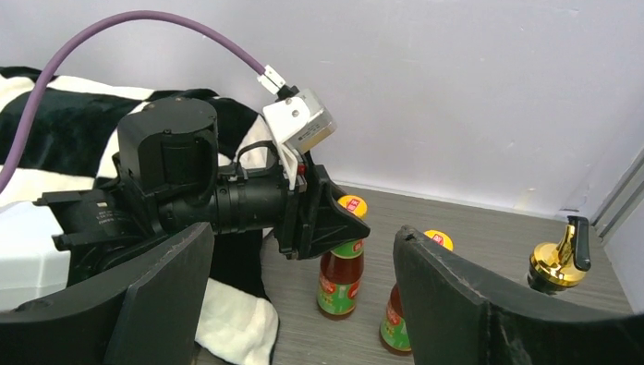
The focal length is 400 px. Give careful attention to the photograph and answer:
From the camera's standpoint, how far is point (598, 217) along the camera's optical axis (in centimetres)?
71.0

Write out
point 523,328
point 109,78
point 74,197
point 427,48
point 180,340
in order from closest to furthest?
point 523,328 → point 180,340 → point 74,197 → point 427,48 → point 109,78

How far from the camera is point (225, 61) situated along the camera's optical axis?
0.647 meters

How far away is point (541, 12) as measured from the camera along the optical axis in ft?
1.741

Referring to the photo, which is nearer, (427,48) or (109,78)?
(427,48)

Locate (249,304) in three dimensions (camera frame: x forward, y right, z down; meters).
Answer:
(0.463, -0.086, 0.142)

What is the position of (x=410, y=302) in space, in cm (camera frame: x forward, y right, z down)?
(12.7, 2.8, 3.8)

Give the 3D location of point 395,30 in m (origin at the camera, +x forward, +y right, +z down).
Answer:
(0.574, 0.105, -0.217)

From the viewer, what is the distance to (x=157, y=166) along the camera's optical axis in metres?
0.287

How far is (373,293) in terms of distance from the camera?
563 millimetres

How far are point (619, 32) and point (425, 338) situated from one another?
0.602 meters

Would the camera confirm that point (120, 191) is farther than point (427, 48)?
No

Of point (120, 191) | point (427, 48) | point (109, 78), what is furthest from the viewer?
point (109, 78)

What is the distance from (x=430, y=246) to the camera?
0.389 ft

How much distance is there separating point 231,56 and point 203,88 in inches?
2.80

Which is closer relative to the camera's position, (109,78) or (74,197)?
(74,197)

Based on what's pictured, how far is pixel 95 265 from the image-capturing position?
0.272 m

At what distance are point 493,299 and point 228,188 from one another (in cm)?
28.4

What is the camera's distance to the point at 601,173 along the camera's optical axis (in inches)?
26.22

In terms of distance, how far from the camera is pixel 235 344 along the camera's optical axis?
451 millimetres

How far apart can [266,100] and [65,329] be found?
0.644 m

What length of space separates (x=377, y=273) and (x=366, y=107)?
0.866 feet

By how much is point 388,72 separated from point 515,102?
0.642ft
